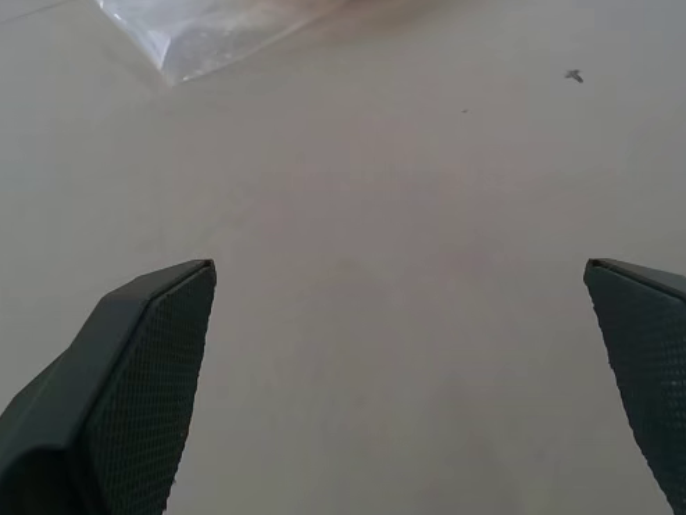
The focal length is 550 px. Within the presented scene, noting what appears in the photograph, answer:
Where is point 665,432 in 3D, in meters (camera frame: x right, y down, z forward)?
(0.046, 0.025, 0.079)

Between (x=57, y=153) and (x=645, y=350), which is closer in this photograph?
(x=645, y=350)

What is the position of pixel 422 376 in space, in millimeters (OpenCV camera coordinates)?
(20, 30, 139)

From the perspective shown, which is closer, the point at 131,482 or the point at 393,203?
the point at 131,482

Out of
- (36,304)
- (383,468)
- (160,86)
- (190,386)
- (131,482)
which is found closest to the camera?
(131,482)

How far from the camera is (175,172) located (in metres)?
0.192

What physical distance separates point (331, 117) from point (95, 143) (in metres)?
0.089

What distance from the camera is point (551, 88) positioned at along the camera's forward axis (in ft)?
0.705

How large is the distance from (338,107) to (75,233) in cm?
10.5

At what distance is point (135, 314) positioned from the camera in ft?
0.241

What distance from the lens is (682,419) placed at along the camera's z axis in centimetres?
7.5

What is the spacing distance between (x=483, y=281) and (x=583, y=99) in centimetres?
10.1

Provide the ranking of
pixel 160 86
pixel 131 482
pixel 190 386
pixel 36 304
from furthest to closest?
pixel 160 86, pixel 36 304, pixel 190 386, pixel 131 482

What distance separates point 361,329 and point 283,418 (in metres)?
0.034

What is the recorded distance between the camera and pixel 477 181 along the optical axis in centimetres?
18.6

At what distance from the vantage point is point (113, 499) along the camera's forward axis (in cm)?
6.3

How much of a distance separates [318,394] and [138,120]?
136 mm

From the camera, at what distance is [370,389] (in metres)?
0.137

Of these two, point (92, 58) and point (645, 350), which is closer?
point (645, 350)

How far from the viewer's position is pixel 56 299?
16.2 centimetres

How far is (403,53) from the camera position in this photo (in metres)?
0.232

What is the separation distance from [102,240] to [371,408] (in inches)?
4.03

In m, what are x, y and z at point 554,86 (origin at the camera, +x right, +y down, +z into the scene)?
(0.085, -0.069, 0.215)
